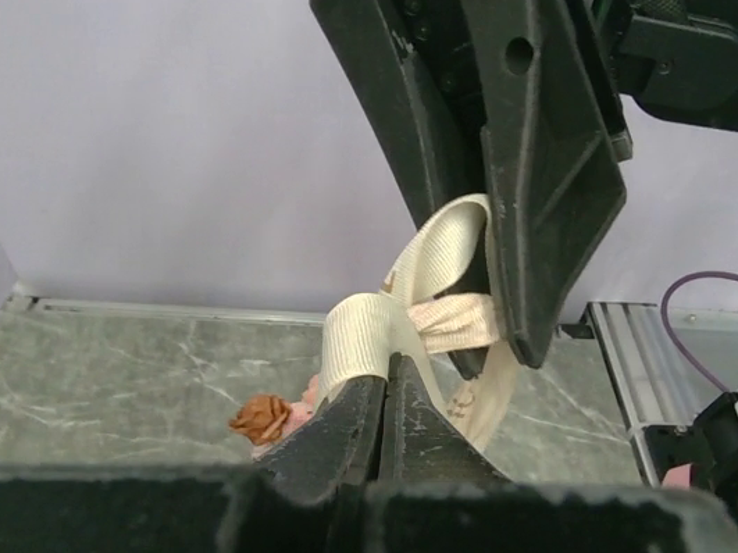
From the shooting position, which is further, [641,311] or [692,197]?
[641,311]

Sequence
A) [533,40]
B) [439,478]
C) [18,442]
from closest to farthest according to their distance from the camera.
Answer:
[439,478] → [533,40] → [18,442]

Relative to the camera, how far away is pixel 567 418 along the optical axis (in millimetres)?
632

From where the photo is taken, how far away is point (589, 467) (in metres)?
0.589

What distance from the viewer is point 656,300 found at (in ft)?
2.499

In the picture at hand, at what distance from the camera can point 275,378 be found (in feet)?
2.159

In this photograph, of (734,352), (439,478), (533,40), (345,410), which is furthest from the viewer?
(734,352)

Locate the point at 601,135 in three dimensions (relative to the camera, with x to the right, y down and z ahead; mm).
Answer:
(71, -43, 179)

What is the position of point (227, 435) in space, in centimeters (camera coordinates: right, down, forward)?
(-13.9, 15.8, 60.3)

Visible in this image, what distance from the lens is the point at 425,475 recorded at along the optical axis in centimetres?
7.5

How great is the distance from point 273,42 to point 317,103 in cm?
6.8

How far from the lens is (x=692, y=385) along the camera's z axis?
26.38 inches

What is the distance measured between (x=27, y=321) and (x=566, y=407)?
2.004 feet

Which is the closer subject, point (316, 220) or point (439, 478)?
point (439, 478)

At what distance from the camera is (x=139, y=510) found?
0.110 ft

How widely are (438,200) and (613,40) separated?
0.408 ft

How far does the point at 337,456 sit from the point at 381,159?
1.856 ft

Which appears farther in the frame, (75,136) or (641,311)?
(641,311)

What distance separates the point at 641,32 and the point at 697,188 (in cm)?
48.7

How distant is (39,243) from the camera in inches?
28.33

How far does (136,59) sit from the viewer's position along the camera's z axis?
0.569 meters

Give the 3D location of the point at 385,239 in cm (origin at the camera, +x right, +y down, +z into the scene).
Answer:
(2.1, -4.2, 69.7)

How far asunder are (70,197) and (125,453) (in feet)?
0.930
